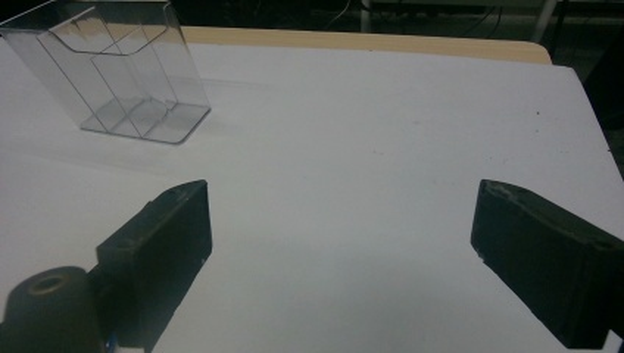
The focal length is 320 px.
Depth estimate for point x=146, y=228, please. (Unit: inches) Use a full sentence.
Along the camera's viewing axis, point x=146, y=228 is 2.6 inches out.
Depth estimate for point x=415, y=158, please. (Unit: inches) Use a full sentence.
Along the camera's viewing axis, point x=415, y=158 is 9.7 inches out.
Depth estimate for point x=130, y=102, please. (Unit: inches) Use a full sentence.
Along the camera's viewing axis, point x=130, y=102 is 10.2 inches out.
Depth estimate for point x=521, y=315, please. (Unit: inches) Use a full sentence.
Along the camera's viewing axis, point x=521, y=315 is 6.5 inches out.
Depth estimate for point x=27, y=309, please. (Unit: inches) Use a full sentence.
Along the camera's viewing axis, point x=27, y=309 is 1.9 inches out.
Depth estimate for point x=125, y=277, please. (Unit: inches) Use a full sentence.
Along the camera's viewing axis, point x=125, y=277 is 2.3 inches out.
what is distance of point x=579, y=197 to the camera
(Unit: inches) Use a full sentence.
The range from the camera to point x=579, y=197 is 8.2 inches.
